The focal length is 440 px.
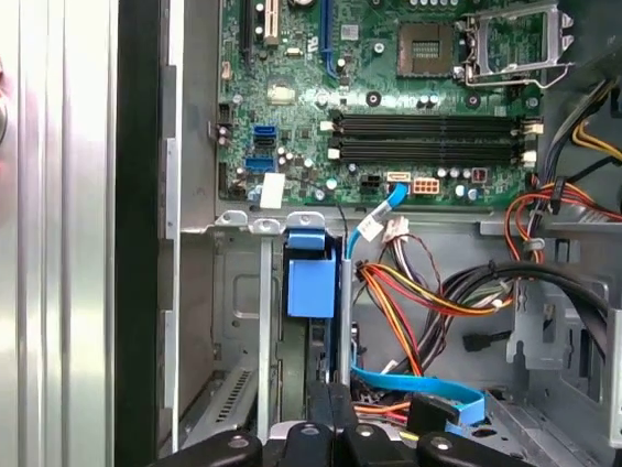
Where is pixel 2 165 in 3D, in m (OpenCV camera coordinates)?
(-0.265, -0.058, 0.363)

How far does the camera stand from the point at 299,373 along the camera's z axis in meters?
0.20

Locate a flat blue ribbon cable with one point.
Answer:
[419,388]

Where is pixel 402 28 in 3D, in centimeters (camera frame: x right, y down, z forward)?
(6.9, -15.5, 33.0)

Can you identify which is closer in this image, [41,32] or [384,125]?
[384,125]

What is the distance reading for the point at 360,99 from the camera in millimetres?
334

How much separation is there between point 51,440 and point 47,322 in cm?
10.4

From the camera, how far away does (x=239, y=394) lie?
0.29 meters

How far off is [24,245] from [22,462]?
7.55 inches

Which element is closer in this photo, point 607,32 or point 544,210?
point 607,32

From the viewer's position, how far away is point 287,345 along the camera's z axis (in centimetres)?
20.4

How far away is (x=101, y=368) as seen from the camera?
0.37 metres

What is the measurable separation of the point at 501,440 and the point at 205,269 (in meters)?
0.23

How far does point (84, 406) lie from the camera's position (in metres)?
0.37

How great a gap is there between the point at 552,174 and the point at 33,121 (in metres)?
0.42

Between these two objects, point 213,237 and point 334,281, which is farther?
point 213,237

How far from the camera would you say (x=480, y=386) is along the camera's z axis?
0.35 m

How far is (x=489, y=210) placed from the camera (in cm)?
34.1
